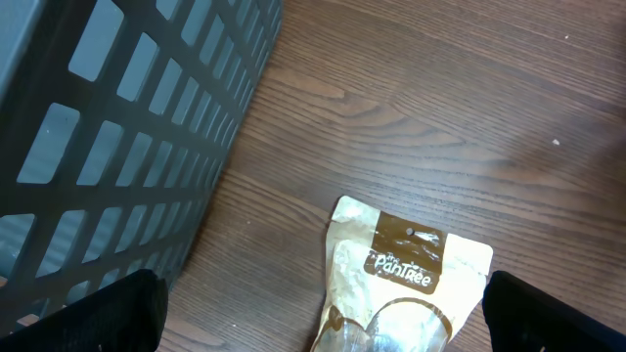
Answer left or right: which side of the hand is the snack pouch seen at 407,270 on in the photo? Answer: right
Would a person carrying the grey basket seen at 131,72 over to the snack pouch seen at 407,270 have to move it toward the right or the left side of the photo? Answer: right
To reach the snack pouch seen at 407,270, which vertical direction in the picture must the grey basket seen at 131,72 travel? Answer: down
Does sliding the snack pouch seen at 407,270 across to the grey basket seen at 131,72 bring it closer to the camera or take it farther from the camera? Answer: closer
